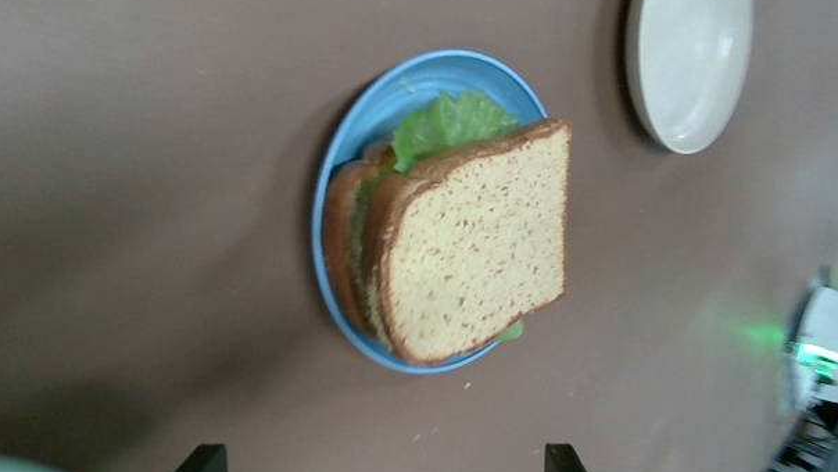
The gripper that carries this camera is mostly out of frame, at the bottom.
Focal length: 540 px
- Current distance from fingertips to the blue plate at pixel (450, 71)? Use a full sentence.
- The straight-line distance between the gripper tips and the blue plate at pixel (450, 71) is 0.235 metres.
